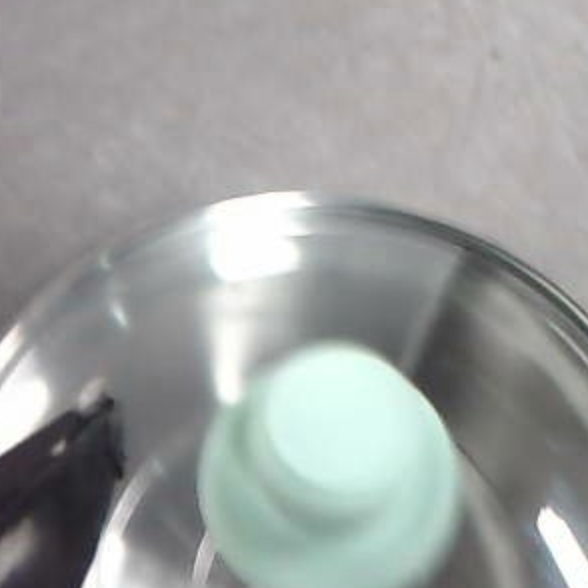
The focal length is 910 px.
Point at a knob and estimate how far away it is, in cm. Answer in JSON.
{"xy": [331, 473], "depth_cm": 15.3}
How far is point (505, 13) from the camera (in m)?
0.52
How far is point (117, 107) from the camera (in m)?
0.44
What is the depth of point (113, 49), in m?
0.46
